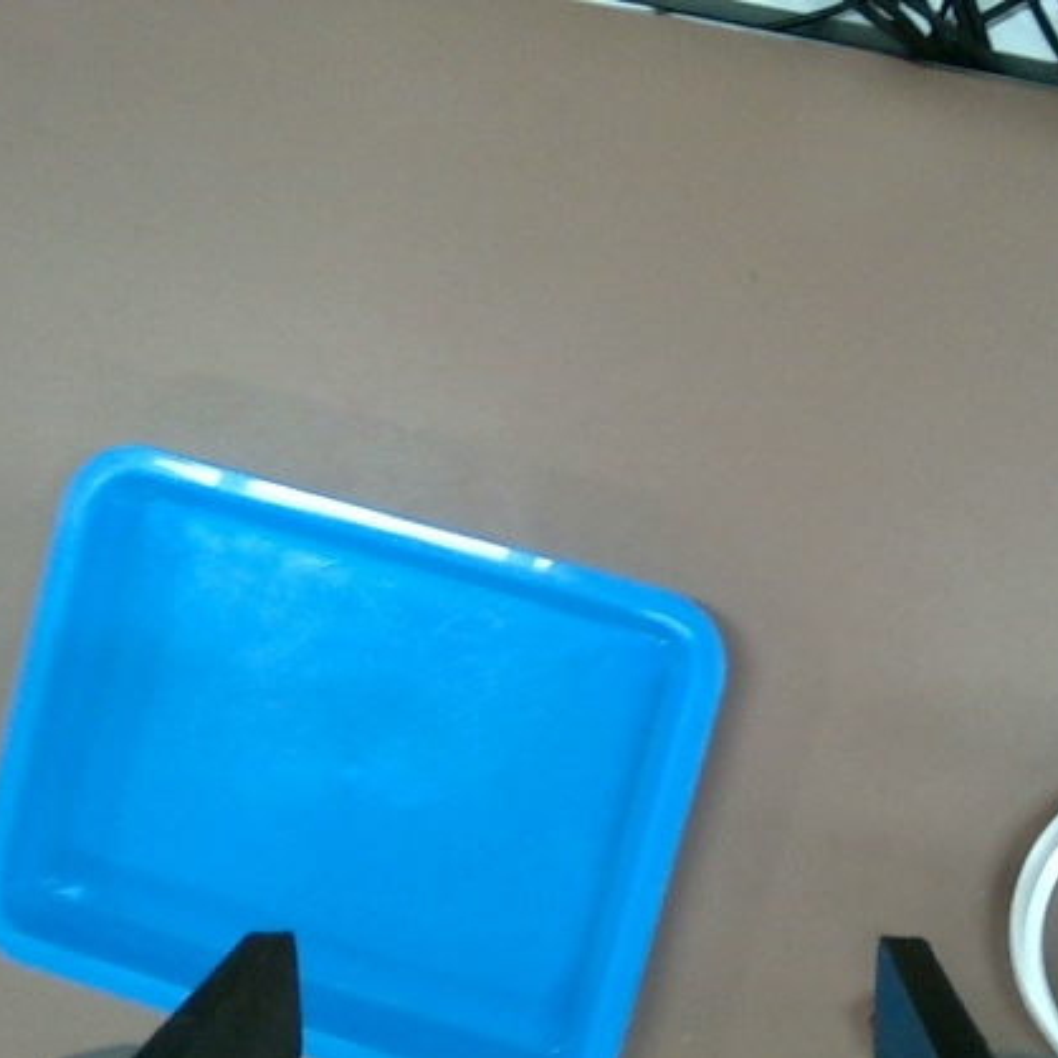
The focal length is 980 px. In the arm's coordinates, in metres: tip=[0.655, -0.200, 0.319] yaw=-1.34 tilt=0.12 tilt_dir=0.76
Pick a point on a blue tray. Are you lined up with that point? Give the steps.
Blue tray: at (132, 573)
Going straight down, the gripper lands at: (667, 762)
Offset right in the image ~ -0.275 m
Offset up in the image ~ 0.097 m
Image right, in the arm's axes = (cos(yaw), sin(yaw)) = (cos(-1.34), sin(-1.34)) = (0.229, -0.973)
Image up, in the arm's axes = (-sin(yaw), cos(yaw)) = (0.973, 0.229)
Move = offset right * image right + offset up * image up = -0.275 * (0.229, -0.973) + 0.097 * (0.973, 0.229) = (0.031, 0.290) m
New position = tip + move = (0.655, -0.200) + (0.031, 0.290) = (0.686, 0.090) m
Length of the move = sqrt(0.031**2 + 0.290**2) = 0.292 m
Lined up (within 0.02 m)? 0.292 >= 0.02, so no
